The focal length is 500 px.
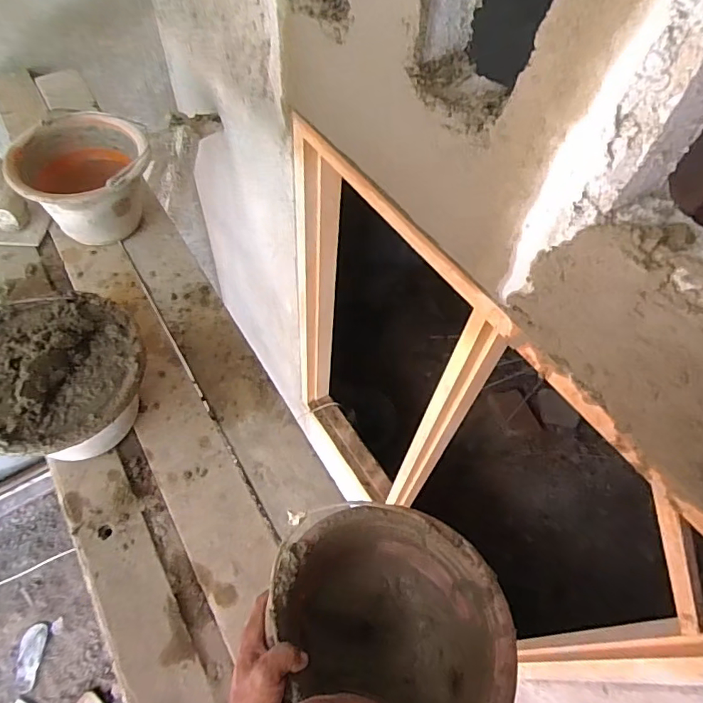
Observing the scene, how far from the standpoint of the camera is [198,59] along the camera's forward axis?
1.354 metres

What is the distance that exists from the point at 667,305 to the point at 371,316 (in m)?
1.849

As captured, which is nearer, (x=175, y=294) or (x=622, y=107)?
(x=622, y=107)

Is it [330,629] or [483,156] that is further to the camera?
[483,156]

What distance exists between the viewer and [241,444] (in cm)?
77.1

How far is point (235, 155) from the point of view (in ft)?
4.791

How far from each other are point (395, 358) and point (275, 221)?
3.891 feet

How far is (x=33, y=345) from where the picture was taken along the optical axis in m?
0.648

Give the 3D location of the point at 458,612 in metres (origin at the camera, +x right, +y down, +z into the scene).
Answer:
(0.120, 0.301, 0.577)

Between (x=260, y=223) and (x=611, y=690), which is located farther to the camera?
(x=260, y=223)

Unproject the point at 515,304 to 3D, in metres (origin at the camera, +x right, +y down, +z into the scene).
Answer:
(0.225, -0.065, 0.713)

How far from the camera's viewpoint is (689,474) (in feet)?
1.982

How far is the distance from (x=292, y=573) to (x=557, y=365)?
446 millimetres

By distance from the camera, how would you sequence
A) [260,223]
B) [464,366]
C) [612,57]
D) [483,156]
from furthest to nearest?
1. [260,223]
2. [464,366]
3. [483,156]
4. [612,57]

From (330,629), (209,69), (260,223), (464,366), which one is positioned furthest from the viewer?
(260,223)

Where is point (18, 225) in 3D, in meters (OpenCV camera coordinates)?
(-0.715, -0.271, 1.007)

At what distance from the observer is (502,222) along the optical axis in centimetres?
66.4

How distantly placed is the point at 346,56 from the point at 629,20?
47.4 cm

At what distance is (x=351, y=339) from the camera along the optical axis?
7.615 ft

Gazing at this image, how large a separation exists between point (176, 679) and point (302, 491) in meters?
0.284

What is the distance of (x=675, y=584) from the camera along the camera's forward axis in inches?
30.32

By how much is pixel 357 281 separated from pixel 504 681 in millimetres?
1928

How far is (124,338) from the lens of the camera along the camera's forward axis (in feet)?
2.200
